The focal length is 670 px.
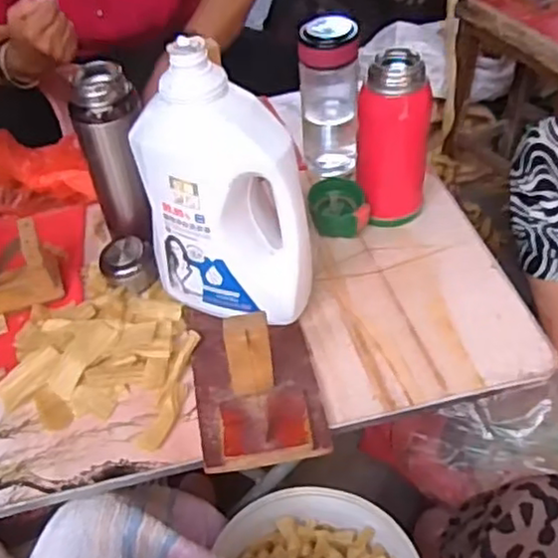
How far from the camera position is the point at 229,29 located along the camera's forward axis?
1207 mm

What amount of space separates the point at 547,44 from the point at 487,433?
0.682 m

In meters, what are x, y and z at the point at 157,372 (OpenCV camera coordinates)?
(-0.125, 0.097, 0.680)

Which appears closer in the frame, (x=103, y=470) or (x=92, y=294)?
(x=103, y=470)

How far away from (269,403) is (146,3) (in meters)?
0.939

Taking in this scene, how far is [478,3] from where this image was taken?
1.390 meters

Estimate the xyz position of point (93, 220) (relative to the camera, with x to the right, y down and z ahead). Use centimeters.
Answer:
(-23.9, -7.2, 87.7)

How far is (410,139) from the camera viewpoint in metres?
0.765

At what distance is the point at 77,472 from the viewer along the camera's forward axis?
1.989ft

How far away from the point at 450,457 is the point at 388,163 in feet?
1.636

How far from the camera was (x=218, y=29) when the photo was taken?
3.898 ft

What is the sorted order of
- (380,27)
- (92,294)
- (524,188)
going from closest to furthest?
(92,294)
(524,188)
(380,27)

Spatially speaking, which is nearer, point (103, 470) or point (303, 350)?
point (103, 470)

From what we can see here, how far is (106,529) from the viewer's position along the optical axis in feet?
1.954

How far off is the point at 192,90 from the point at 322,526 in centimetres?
57.9

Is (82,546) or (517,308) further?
(517,308)

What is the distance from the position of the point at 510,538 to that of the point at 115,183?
0.554m

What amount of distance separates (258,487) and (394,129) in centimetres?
45.0

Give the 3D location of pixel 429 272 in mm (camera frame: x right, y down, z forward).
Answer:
(166, -4, 766)

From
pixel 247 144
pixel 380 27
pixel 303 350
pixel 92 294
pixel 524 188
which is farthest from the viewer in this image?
pixel 380 27

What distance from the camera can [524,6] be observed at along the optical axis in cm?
135.8

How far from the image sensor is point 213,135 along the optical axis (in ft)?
1.890

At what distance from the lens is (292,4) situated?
56.31 inches
